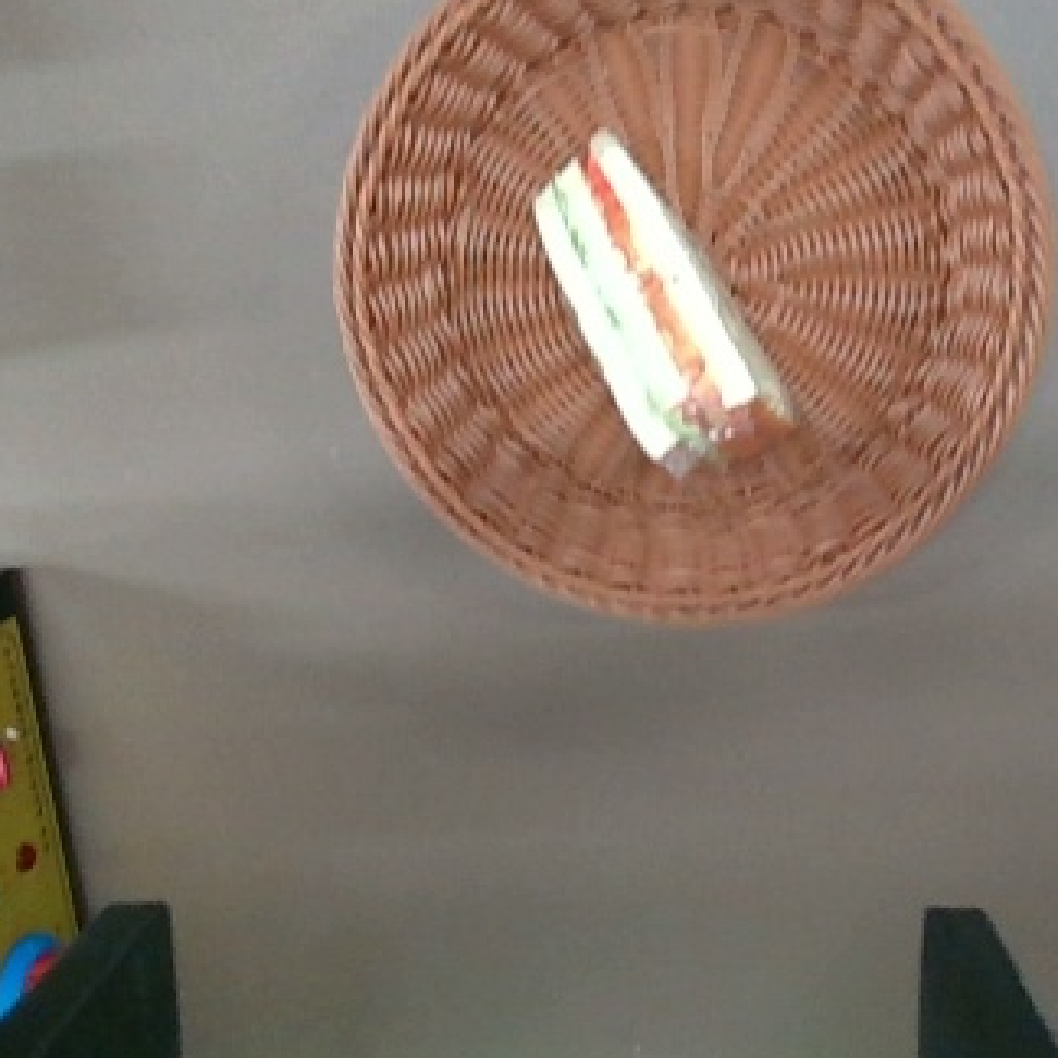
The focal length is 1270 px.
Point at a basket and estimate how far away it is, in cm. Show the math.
Location: (821, 112)
Edge pixels: (337, 259), (1049, 259)
Size in the image = 1049 - 337 = 712 px
Real size ≈ 29.2 cm
Distance = focal length · real size / size in the image = 1270 · 29.2 / 712 = 52.1 cm
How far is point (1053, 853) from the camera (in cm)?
63.5
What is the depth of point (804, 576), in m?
0.558
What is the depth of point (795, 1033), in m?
0.676
